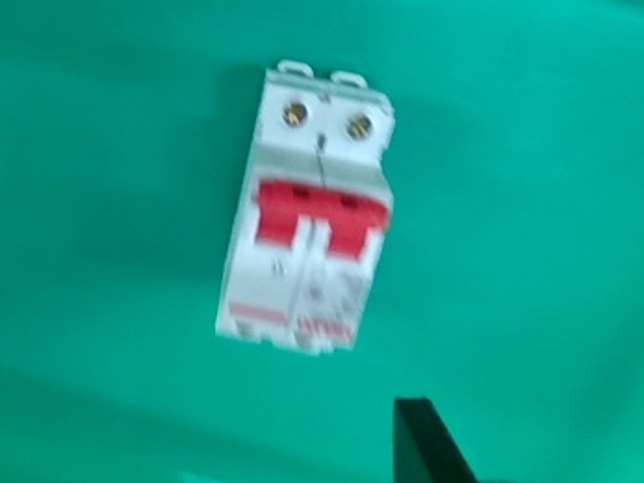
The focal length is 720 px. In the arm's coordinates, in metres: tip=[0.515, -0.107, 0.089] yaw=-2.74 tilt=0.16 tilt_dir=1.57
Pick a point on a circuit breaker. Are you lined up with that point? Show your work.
Circuit breaker: pixel (305, 233)
Going straight down, the gripper lands at: (212, 253)
Error right in the image ≈ 0.029 m
Error up in the image ≈ 0.035 m
Image right, in the arm's axes = (cos(yaw), sin(yaw)) = (cos(-2.74), sin(-2.74)) = (-0.920, -0.391)
Image up, in the arm's axes = (-sin(yaw), cos(yaw)) = (0.391, -0.920)
Move = error right × image right + error up × image up = 0.029 × (-0.920, -0.391) + 0.035 × (0.391, -0.920) = (-0.013, -0.044) m
Target = tip + move = (0.515, -0.107) + (-0.013, -0.044) = (0.502, -0.151) m
Distance to move = √((-0.013)² + (-0.044)²) = 0.046 m
Lined up (within 0.02 m)? 0.046 ≥ 0.02, so no
